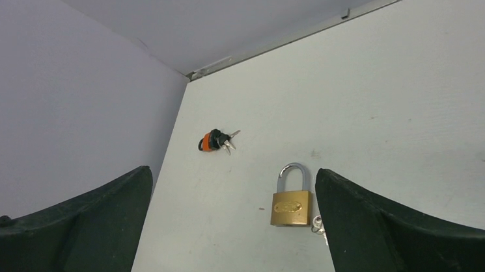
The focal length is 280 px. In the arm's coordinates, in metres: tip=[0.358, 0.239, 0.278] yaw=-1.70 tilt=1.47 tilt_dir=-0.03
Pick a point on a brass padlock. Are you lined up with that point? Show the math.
Brass padlock: pixel (291, 202)
Where the gripper would land if it went straight down: (400, 247)
Error right in the picture ≈ -0.129 m
Error up in the picture ≈ 0.081 m
Picture right, in the arm's axes = (cos(yaw), sin(yaw)) = (cos(-1.70), sin(-1.70)) = (-0.129, -0.992)
Picture up, in the arm's axes = (-sin(yaw), cos(yaw)) = (0.992, -0.129)
Move = error right × picture right + error up × picture up = -0.129 × (-0.129, -0.992) + 0.081 × (0.992, -0.129) = (0.097, 0.118) m
Target = tip + move = (0.358, 0.239) + (0.097, 0.118) = (0.455, 0.357) m
Distance to move = √(0.097² + 0.118²) = 0.153 m
Lined up (within 0.02 m)? 0.153 ≥ 0.02, so no
